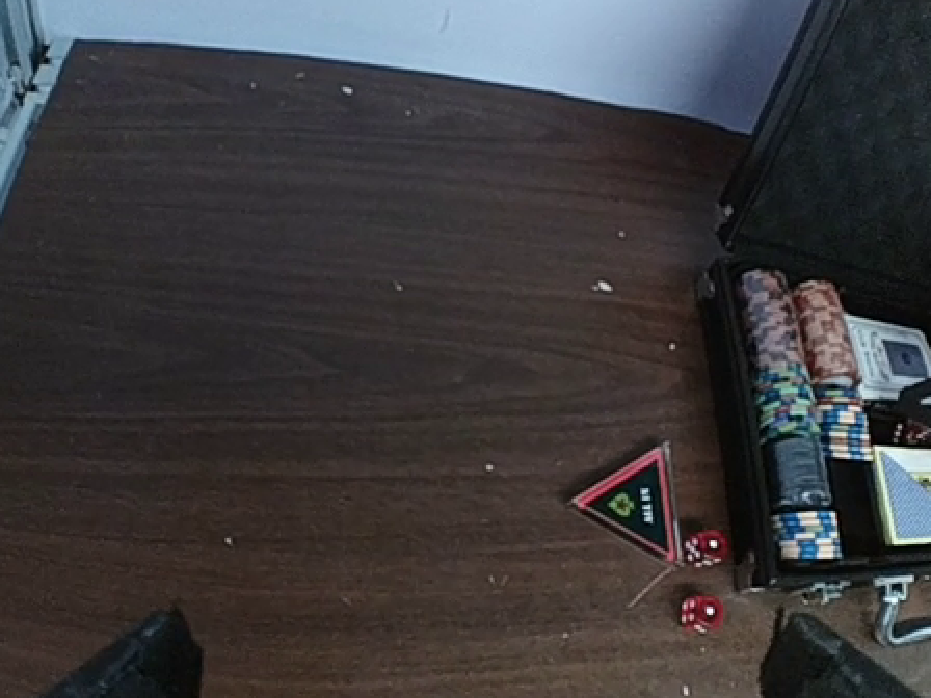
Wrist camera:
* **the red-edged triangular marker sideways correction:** 0.08 m right.
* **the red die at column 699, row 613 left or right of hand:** Right.
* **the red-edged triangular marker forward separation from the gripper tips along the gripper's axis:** 0.21 m.
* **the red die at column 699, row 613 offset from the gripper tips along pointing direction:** 0.16 m.
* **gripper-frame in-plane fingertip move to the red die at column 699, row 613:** 0.11 m right; 0.18 m down.
